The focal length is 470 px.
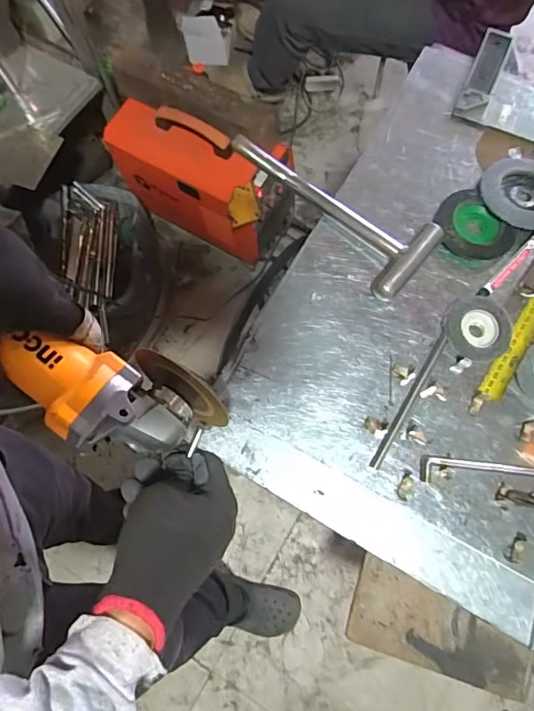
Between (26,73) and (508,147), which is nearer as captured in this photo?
(508,147)

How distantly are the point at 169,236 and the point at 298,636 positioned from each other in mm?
1221

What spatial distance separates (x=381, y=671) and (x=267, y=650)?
286 millimetres

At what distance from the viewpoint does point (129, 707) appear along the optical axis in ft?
0.957

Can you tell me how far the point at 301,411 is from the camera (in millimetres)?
449

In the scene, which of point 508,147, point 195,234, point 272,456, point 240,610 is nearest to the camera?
point 272,456

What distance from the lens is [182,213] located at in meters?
1.350

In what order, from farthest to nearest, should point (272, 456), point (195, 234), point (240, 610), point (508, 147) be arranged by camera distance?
point (195, 234) → point (240, 610) → point (508, 147) → point (272, 456)

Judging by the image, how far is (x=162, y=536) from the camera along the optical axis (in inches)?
13.71

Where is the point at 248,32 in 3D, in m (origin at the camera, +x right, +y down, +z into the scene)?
(-0.064, -1.089, 1.575)

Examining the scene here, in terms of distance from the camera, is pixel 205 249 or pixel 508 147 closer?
pixel 508 147

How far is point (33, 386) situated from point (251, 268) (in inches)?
45.42

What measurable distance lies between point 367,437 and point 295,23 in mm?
1052

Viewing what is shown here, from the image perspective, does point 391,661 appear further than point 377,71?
No

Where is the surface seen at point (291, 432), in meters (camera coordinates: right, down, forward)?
(0.023, 0.073, 0.444)

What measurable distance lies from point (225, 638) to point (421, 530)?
98.2 centimetres

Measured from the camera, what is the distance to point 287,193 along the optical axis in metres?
1.235

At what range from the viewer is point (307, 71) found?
1655 mm

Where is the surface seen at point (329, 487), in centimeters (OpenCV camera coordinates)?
(5.7, 12.2, 43.0)

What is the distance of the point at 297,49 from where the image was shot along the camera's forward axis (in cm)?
114.5

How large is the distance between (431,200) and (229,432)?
0.328 m

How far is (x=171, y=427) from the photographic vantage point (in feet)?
1.192

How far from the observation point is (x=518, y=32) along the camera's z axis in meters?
1.691
